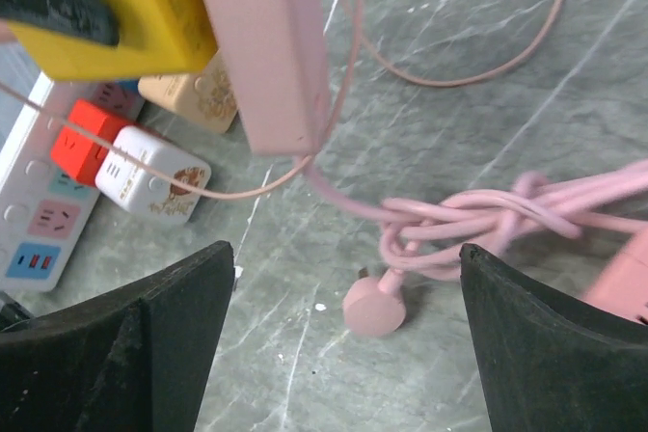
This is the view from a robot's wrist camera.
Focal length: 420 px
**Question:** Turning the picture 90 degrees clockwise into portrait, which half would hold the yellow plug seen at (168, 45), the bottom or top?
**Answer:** top

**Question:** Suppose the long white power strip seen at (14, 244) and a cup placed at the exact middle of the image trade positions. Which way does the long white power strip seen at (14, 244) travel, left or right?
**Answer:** right

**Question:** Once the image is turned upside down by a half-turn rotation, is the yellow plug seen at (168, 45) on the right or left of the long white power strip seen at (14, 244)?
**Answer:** left

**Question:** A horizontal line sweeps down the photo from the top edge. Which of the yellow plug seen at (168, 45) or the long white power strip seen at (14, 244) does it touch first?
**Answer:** the yellow plug

